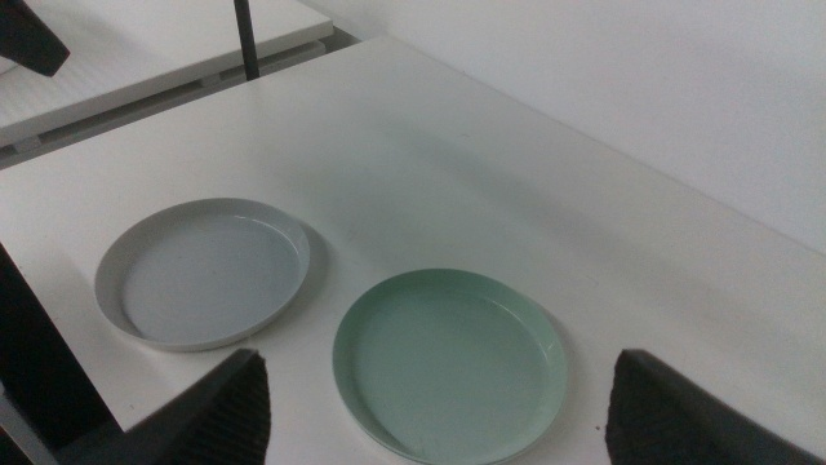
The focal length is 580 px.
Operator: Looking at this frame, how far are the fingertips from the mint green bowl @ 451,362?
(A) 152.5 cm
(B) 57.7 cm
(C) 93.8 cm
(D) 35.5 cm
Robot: (D) 35.5 cm
